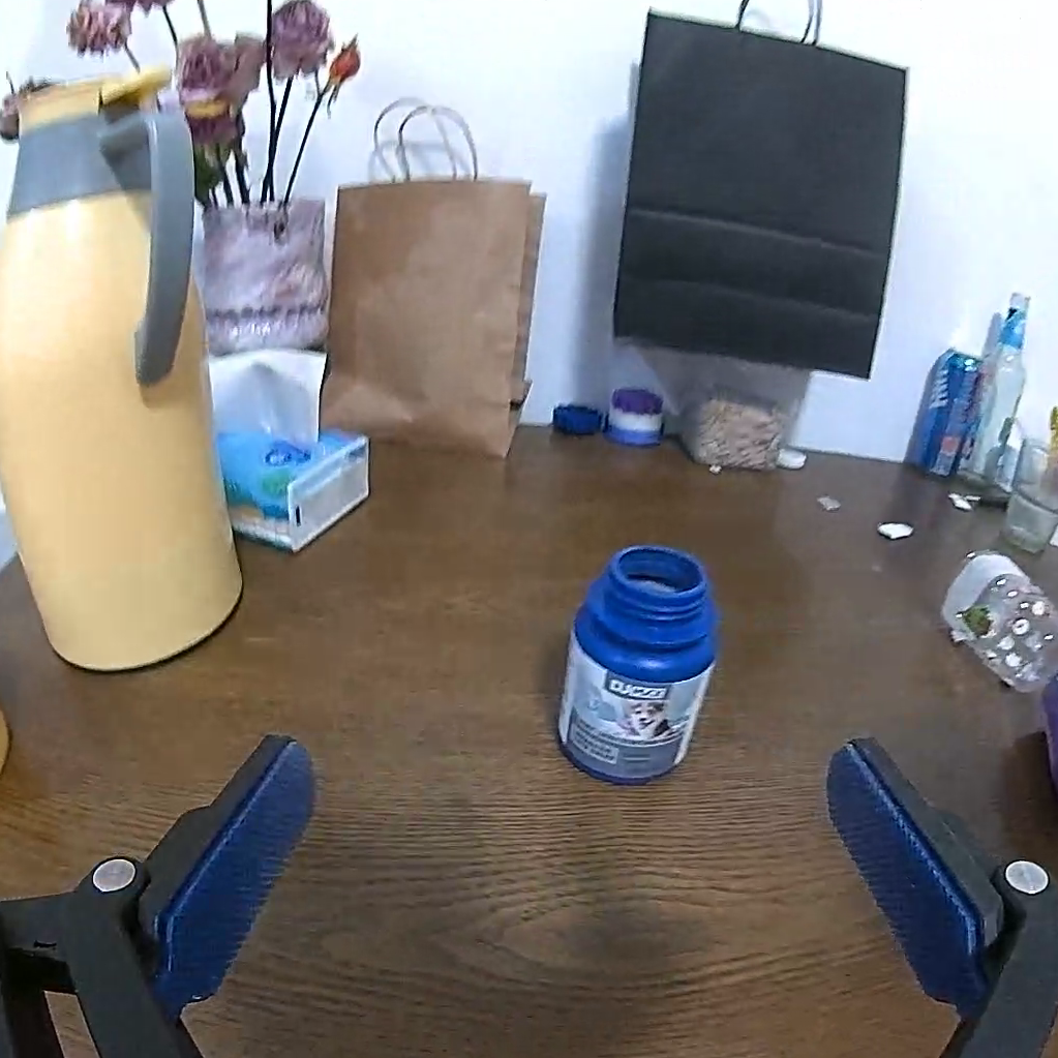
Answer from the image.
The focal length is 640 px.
Question: Can you tell me if the blue bottle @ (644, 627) is right or left of the yellow thermos jug in this shot?
A. left
B. right
Answer: B

Question: With respect to the image's vertical axis, is the yellow thermos jug displaced down or up from the blue bottle?
A. up
B. down
Answer: A

Question: Is the blue bottle narrow enough to fit between fingers that open to 10 cm?
A. No
B. Yes
Answer: B

